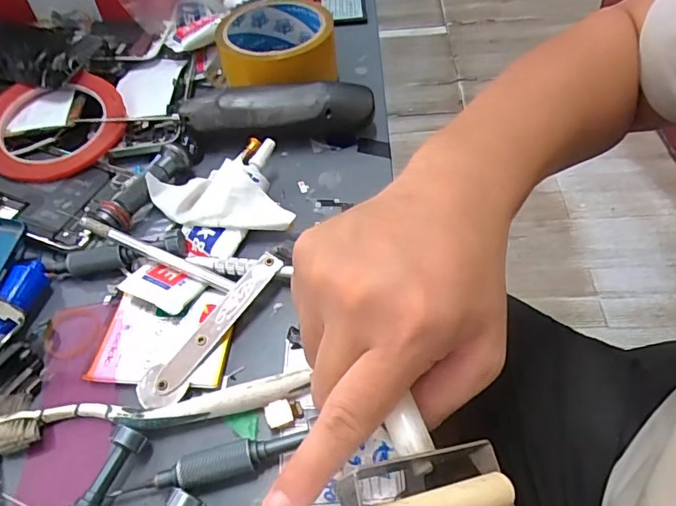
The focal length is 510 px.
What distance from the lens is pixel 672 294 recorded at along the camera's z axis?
3.574 ft

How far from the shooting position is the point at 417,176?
0.817 ft

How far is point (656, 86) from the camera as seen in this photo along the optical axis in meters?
0.32

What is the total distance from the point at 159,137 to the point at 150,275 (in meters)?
0.14

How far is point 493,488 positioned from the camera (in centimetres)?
21.2

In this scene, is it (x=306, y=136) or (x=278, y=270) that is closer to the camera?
(x=278, y=270)

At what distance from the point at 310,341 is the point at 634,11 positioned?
32.5 cm

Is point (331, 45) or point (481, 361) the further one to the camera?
point (331, 45)

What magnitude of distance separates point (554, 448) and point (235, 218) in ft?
1.21

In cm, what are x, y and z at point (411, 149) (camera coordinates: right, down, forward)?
(21.5, -30.5, 149.8)

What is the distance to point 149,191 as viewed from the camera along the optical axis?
1.148 ft

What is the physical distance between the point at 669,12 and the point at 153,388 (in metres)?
0.37

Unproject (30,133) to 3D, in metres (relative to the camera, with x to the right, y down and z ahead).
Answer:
(-0.242, -0.094, 0.400)

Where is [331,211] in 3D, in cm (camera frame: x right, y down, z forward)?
(-0.4, -2.8, 34.8)

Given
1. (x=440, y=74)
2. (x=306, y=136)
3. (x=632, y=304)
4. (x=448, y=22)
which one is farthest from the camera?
(x=448, y=22)

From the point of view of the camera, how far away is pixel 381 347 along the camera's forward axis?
7.78 inches

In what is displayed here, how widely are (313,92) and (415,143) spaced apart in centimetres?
116.5

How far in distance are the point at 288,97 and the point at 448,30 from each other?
5.722ft

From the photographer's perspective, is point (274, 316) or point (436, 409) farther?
point (274, 316)

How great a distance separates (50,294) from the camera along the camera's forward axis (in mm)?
321

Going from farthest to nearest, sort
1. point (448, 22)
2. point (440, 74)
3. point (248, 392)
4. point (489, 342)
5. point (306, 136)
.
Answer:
1. point (448, 22)
2. point (440, 74)
3. point (306, 136)
4. point (248, 392)
5. point (489, 342)

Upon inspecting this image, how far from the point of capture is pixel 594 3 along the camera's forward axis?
6.825ft

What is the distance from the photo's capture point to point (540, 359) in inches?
20.98
